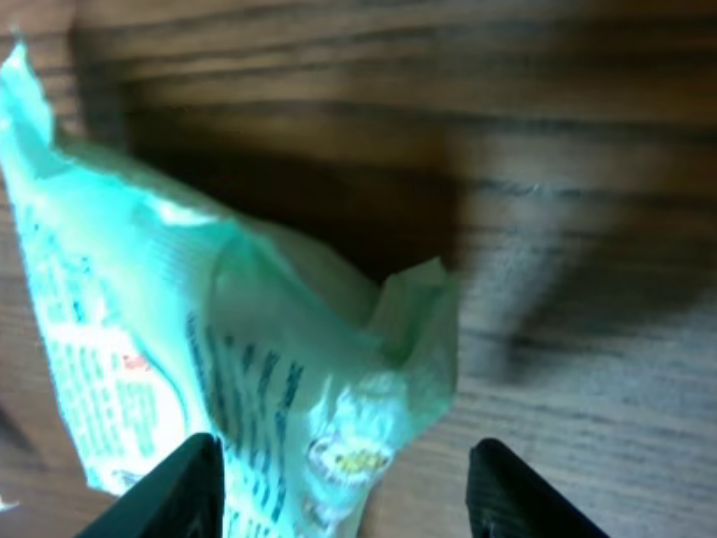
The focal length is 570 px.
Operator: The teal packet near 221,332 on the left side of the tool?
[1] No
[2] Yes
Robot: 2
